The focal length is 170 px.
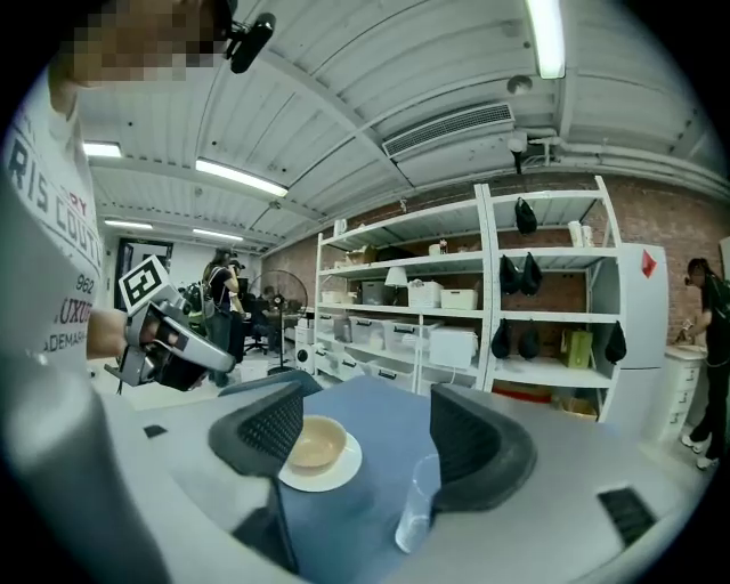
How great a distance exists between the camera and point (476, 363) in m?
1.103

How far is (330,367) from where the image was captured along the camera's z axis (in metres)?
1.920

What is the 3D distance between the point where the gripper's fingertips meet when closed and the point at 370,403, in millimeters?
387

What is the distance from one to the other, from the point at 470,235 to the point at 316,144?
1988 millimetres

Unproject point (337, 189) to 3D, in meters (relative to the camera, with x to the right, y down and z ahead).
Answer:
(-0.449, -1.723, 2.444)

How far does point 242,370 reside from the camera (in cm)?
168.0

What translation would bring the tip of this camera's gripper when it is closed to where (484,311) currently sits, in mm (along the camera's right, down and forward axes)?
(804, 39, 910)

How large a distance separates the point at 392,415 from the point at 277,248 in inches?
189.41

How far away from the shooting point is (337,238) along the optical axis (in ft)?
6.525

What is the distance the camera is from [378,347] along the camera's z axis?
157.1cm

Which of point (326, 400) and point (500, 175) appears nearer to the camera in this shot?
point (326, 400)

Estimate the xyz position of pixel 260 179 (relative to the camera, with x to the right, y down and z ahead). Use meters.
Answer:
(-1.242, -1.409, 1.612)

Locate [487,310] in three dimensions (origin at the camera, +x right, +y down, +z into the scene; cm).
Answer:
(81.6, 8.4, 100.5)

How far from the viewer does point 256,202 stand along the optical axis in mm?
2596

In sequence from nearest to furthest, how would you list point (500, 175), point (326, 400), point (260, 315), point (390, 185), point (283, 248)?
point (326, 400) → point (500, 175) → point (390, 185) → point (260, 315) → point (283, 248)

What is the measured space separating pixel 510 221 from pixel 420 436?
1.811m

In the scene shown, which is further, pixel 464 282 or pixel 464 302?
pixel 464 282

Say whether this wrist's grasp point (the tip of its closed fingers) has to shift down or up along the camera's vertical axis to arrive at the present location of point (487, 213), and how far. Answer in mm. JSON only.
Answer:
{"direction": "up", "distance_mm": 657}

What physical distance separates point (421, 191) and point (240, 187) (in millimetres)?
2594

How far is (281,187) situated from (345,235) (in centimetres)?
107.4

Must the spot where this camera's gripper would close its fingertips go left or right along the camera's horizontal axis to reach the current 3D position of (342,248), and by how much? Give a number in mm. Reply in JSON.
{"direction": "left", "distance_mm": 312}

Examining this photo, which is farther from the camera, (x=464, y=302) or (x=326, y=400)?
(x=464, y=302)

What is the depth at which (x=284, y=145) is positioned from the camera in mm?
1476

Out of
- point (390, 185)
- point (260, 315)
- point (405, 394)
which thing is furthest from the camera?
point (260, 315)

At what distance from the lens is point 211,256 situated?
3893 millimetres

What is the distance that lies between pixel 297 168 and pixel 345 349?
94.81 inches

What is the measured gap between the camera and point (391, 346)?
144.4 centimetres
